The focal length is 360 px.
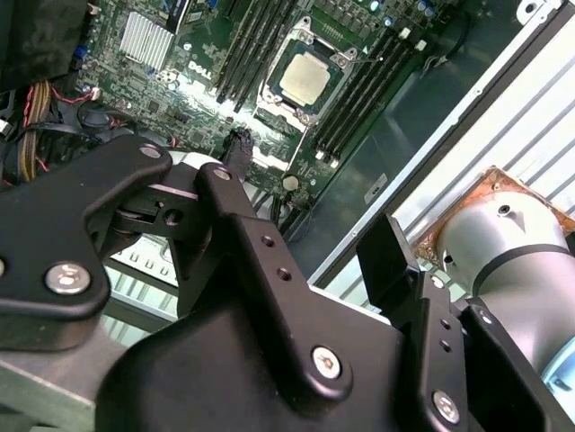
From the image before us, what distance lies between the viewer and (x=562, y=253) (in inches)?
14.77

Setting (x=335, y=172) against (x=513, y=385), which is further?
(x=335, y=172)

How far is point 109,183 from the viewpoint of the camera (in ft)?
0.275

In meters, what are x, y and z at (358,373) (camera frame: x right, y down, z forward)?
(0.015, 0.034, 0.075)

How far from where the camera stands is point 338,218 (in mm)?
358

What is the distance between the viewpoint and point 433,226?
1.597 feet

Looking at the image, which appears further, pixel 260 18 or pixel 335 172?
pixel 335 172

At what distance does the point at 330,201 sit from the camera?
410mm

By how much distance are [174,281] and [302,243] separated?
16.3cm

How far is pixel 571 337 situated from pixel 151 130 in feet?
1.520

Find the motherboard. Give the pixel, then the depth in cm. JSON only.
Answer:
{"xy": [163, 90], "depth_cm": 39.2}

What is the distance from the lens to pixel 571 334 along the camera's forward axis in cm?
29.6

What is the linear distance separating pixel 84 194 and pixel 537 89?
0.474m

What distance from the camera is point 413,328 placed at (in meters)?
0.093

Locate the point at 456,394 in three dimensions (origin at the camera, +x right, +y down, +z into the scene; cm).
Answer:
(3.6, 3.8, 7.4)

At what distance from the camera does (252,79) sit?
1.237ft

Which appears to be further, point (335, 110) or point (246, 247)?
point (335, 110)

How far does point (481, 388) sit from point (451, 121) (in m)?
0.194
